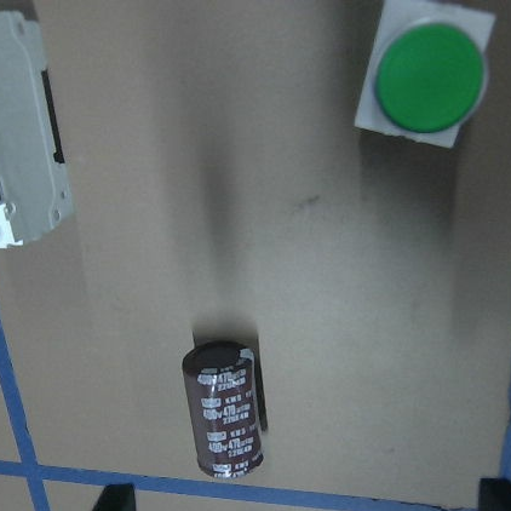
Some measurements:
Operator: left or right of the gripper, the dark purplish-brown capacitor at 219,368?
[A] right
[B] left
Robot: B
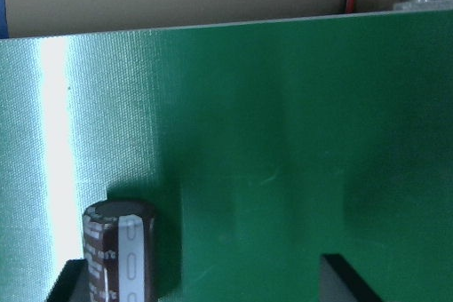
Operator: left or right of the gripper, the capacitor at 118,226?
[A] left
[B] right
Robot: A
